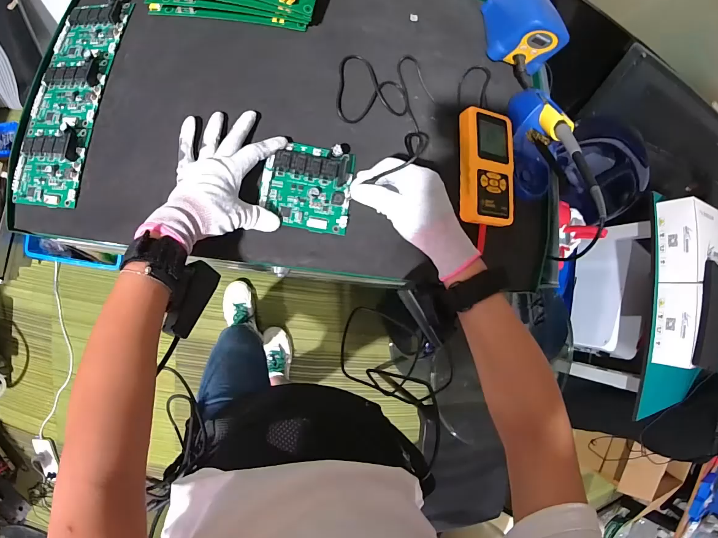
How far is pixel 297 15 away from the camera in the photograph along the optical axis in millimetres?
359

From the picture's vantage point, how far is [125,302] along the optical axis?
213mm

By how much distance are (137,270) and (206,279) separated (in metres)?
0.08

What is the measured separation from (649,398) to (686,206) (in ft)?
1.61

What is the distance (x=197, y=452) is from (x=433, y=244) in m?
0.34

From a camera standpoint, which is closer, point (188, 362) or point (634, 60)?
point (634, 60)

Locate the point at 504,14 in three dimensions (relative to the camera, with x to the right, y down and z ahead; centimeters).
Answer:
(21.5, -36.3, 42.2)

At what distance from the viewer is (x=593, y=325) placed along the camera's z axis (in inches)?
39.96

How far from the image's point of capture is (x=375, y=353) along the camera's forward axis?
1281 mm

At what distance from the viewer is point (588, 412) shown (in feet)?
3.83

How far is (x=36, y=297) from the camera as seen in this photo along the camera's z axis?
96.6cm

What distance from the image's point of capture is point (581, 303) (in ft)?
3.53

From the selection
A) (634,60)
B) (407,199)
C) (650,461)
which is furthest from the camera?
(650,461)

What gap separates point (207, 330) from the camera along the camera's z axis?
1244 millimetres

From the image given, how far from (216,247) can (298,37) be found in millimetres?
269

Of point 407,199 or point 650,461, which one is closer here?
point 407,199

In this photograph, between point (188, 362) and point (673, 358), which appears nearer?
point (673, 358)

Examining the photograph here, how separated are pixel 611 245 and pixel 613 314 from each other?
23.3cm

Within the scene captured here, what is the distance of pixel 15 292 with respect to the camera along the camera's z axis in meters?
0.94

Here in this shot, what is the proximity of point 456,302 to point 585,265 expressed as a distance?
1.01 m

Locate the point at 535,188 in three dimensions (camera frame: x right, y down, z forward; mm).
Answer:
(243, -108, 467)

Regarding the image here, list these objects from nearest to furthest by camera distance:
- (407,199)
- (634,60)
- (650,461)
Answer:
(407,199) → (634,60) → (650,461)

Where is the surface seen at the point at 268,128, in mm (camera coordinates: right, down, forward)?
(-97, -152, 381)
